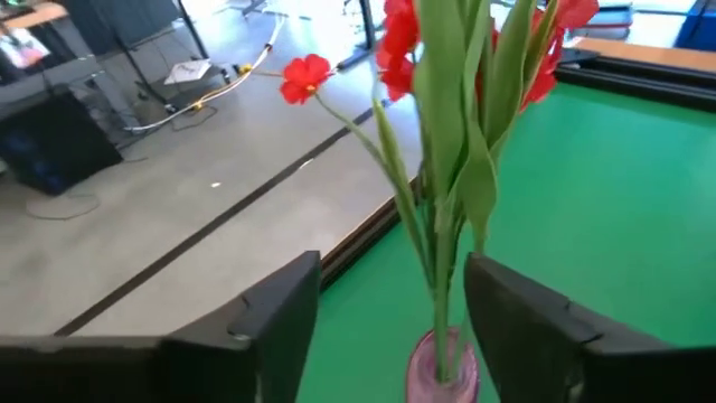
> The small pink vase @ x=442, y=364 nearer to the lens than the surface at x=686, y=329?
Yes
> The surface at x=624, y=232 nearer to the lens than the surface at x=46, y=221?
Yes
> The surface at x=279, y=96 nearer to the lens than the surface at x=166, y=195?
No
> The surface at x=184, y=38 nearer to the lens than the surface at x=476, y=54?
No
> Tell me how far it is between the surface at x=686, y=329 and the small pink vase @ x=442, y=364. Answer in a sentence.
It's about 0.7 feet.
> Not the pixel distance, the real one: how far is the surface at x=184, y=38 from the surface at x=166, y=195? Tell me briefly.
Looks like 6.8 feet.
